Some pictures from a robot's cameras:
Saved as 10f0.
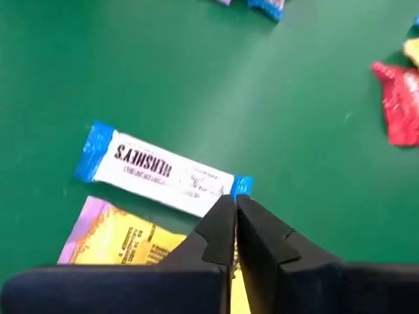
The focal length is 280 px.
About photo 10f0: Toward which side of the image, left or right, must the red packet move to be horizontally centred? left
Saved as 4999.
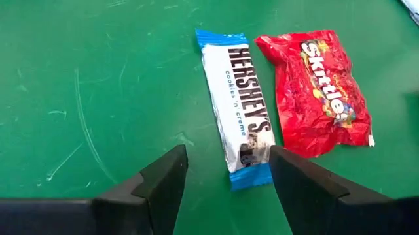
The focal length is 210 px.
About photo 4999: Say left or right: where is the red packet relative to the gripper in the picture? right
